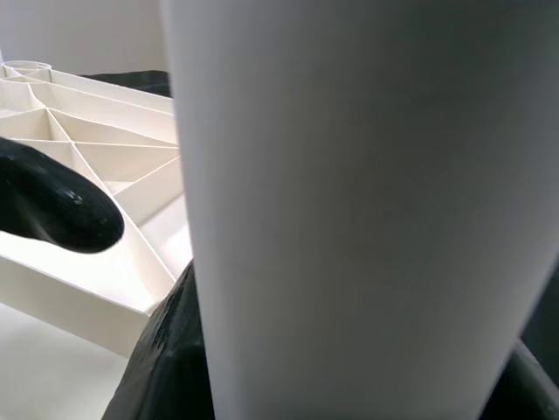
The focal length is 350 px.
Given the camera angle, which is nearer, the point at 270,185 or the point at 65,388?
the point at 270,185

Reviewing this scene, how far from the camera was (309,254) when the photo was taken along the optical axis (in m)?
0.054

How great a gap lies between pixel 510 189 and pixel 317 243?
0.028m

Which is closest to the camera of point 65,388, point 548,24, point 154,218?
point 548,24

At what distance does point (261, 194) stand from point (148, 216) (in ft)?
0.862

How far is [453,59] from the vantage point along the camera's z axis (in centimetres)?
4.2

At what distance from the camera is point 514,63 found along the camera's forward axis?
4.3cm

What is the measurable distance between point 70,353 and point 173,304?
14.7cm

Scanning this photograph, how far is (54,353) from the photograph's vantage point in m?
0.174

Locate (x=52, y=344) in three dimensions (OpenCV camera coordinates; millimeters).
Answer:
(-116, 71, 179)

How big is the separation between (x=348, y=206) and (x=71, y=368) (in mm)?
178

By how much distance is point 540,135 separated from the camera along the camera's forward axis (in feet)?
0.154

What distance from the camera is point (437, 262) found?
0.053m

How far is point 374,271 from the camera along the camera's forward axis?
5.4 cm

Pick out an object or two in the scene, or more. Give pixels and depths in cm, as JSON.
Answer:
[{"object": "leg", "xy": [368, 201], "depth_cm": 4.9}]

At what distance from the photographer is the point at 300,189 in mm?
50

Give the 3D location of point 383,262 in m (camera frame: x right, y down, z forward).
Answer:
(0.016, 0.008, 0.053)

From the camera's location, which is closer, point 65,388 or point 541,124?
point 541,124
